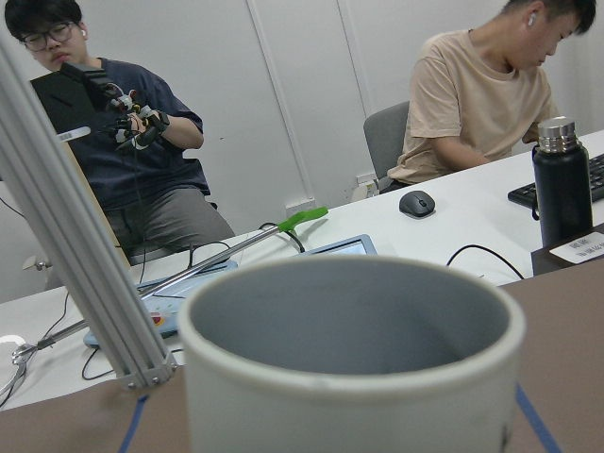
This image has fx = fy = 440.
Which sits further from the lens, pixel (546, 130) or pixel (424, 280)? Pixel (546, 130).
What's the camera depth reading for pixel (448, 84)? 1284 millimetres.
Compute the depth of pixel (190, 360) in camera coordinates. 99 millimetres.
Range to pixel (589, 207)? 638 millimetres.
